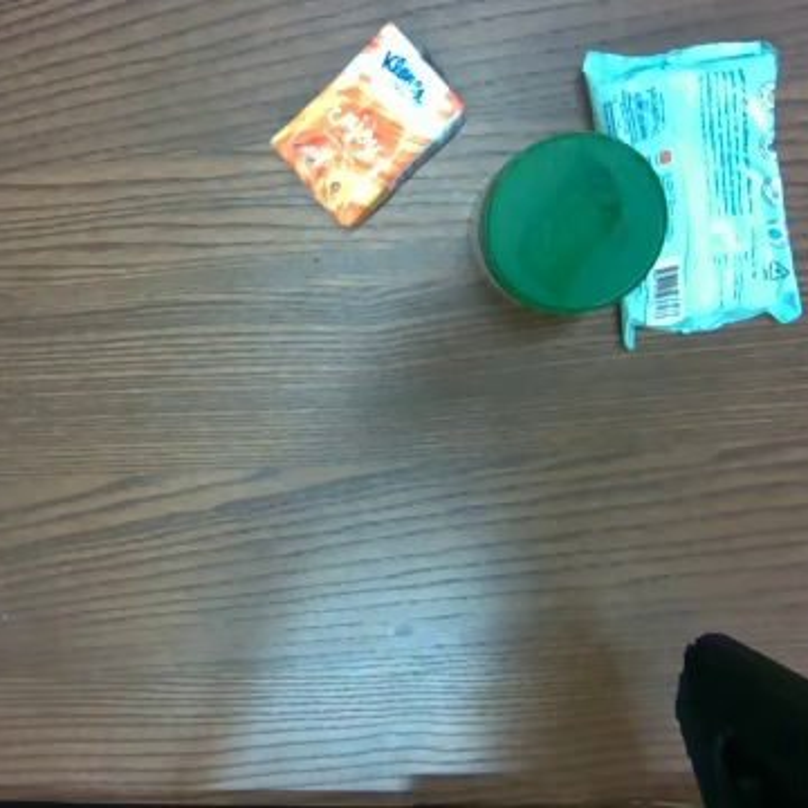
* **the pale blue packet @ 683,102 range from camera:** 30.2 cm
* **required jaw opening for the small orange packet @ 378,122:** 7.4 cm
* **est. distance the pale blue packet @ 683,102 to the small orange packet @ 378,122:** 12.8 cm
